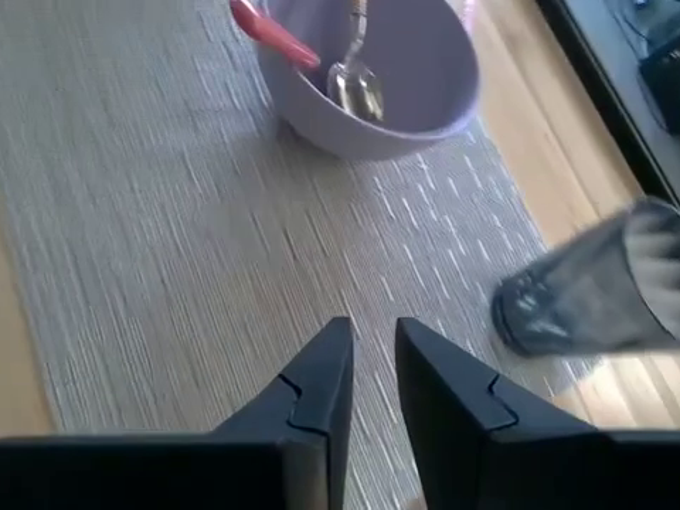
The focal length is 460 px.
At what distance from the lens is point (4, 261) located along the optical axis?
0.712ft

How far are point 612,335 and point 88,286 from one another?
0.28 metres

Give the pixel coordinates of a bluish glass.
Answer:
[618,291]

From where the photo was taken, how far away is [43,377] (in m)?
0.21

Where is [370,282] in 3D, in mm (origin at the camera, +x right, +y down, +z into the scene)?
(20, 18, 300)

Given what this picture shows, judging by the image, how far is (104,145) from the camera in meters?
0.26

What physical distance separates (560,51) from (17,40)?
512 millimetres

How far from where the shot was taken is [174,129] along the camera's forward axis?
0.916ft

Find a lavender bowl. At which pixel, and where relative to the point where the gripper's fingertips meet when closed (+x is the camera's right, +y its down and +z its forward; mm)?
(427,71), offset (50, -142, 199)

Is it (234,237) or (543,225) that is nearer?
(234,237)

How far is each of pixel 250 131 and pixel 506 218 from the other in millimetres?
217

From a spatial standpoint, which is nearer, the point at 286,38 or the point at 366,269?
the point at 286,38

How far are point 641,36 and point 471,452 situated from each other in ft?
11.48

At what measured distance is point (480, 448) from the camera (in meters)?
0.06

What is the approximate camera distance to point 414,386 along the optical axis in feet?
0.29

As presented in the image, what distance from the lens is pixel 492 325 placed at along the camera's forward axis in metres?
0.33

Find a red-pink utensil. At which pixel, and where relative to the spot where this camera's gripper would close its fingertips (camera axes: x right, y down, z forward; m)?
[274, 38], offset (-0.040, -0.123, 0.110)

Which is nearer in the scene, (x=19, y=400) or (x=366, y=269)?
(x=19, y=400)

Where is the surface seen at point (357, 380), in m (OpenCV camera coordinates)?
(0.010, 0.074, 0.273)

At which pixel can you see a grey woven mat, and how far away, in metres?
[157,255], 0.248 metres

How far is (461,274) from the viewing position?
1.104 feet
